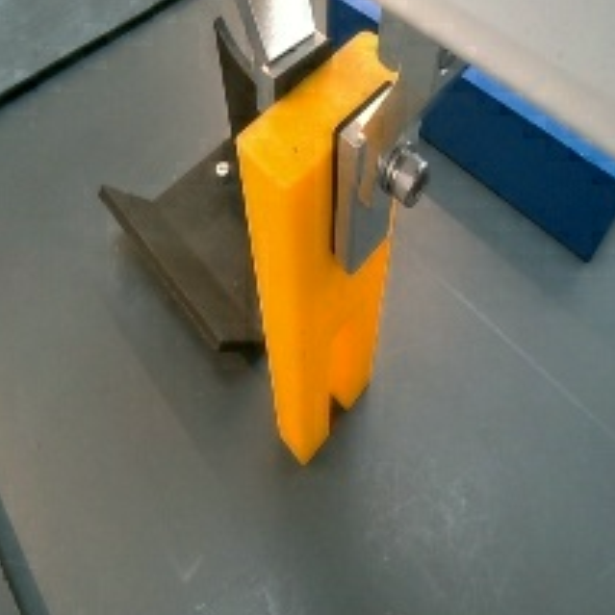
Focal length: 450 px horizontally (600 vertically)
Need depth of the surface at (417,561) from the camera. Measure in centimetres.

21.3 centimetres.

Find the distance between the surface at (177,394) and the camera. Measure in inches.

10.0 inches.

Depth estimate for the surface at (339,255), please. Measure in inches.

6.0 inches.

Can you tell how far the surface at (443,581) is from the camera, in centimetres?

20.9 centimetres.

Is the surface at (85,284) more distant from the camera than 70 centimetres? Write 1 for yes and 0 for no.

0

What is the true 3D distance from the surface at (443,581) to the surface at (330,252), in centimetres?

13.3 centimetres.

